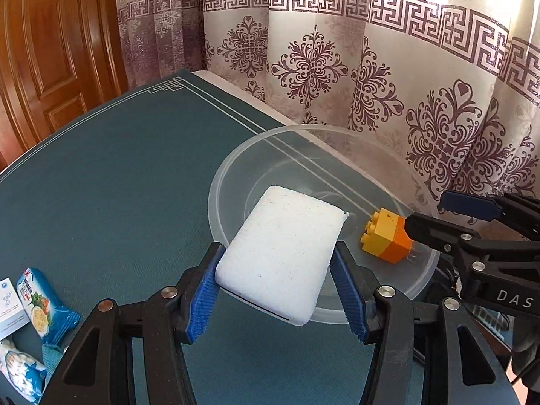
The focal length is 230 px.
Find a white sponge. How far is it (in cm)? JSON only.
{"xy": [274, 263], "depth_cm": 9.5}
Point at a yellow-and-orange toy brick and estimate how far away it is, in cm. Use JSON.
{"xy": [386, 240], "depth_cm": 18.0}
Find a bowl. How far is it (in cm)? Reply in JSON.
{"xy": [335, 165], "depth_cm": 28.3}
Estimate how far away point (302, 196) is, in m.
0.117
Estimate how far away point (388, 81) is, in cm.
23.9
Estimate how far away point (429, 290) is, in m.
0.169
